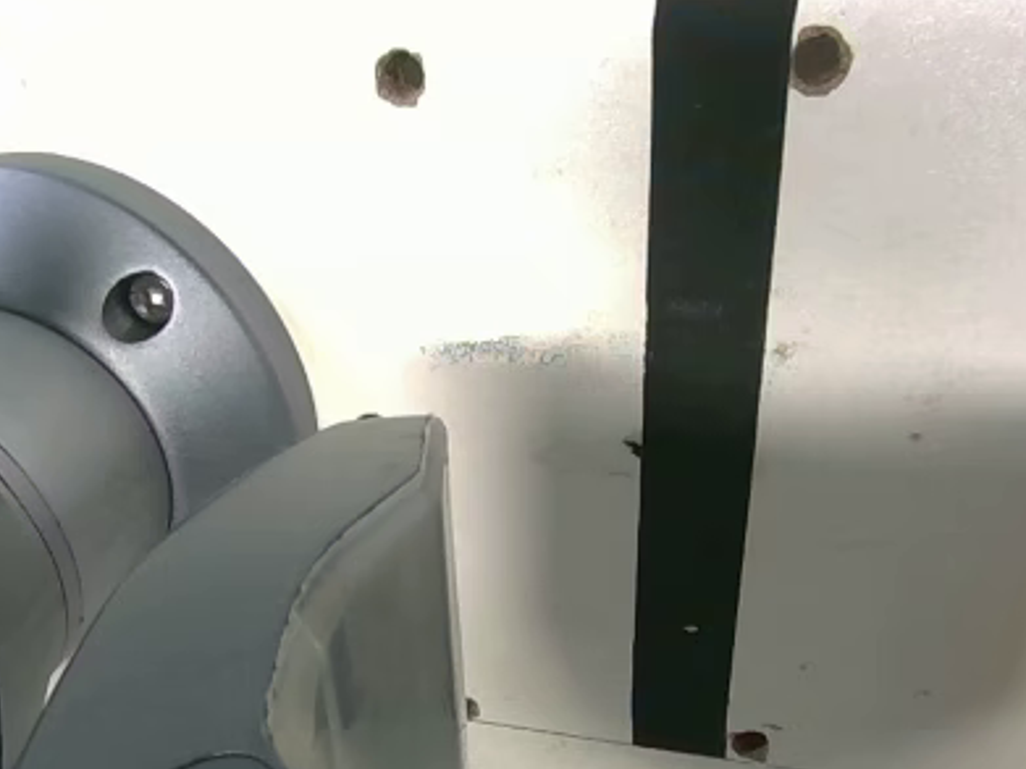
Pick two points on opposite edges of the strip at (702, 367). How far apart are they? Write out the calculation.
Real span ≈ 2.0 cm
Edges: (643, 362), (761, 372)
Apparent span = √((761 - 643)² + (372 - 362)²) = 118 px
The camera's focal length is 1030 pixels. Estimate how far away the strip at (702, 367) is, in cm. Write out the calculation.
Distance from the camera = focal length × real span / apparent span = 1030 × 2.0 / 118 = 17.5 cm
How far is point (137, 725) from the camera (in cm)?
7.7
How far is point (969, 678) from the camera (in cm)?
19.6
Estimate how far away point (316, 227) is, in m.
0.184
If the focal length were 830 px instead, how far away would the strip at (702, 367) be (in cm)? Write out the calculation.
Distance from the camera = focal length × real span / apparent span = 830 × 2.0 / 118 = 14.1 cm
